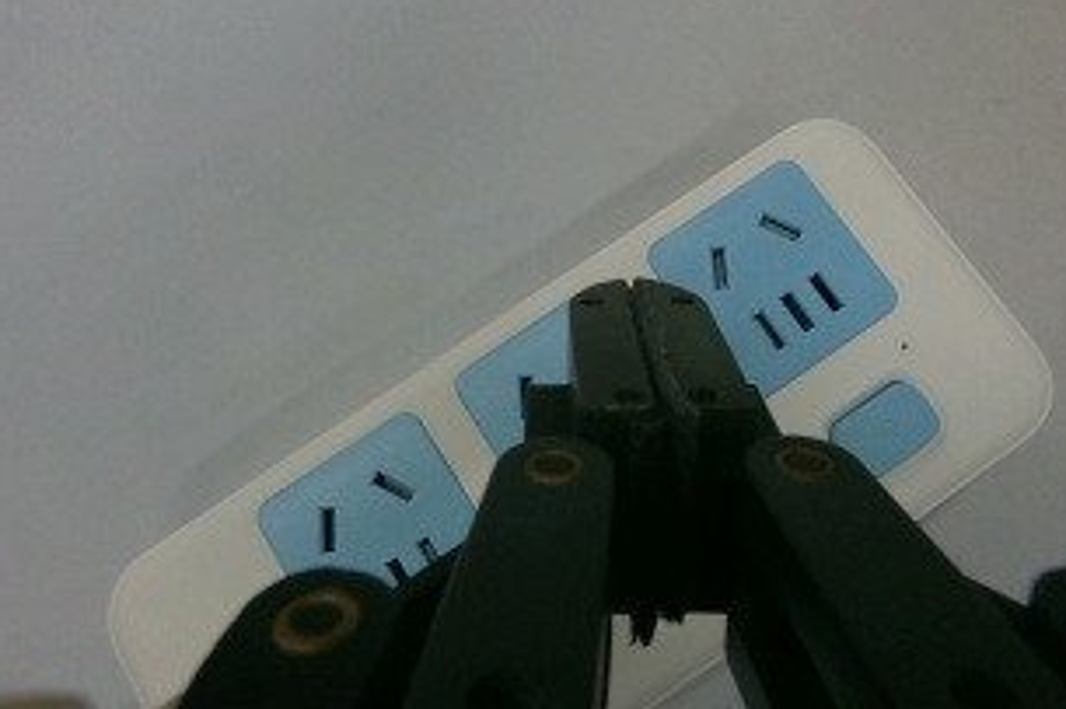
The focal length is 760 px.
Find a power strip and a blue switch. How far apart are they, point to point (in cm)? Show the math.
Power strip: pixel (948, 305), depth ~ 13.6 cm
Blue switch: pixel (886, 431), depth ~ 13.2 cm
Difference across the image ~ 2.6 cm
Depth difference = 13.6 - 13.2 = 0.4 cm
Straight-line distance = sqrt(difference across the image**2 + depth difference**2) = sqrt(2.6**2 + 0.4**2) = 2.6 cm
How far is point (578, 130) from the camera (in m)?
0.178
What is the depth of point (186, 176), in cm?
17.9
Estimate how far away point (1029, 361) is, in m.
0.134
